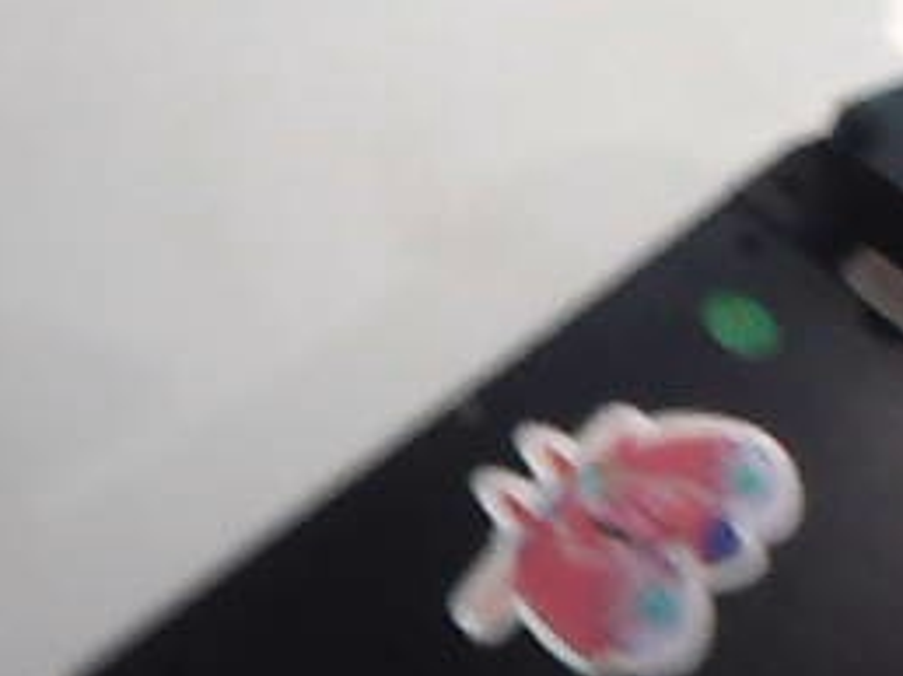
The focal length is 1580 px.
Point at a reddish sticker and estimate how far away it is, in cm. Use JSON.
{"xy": [635, 516], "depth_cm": 20.0}
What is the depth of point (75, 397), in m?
0.215
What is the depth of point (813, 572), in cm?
20.4
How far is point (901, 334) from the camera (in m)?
0.232
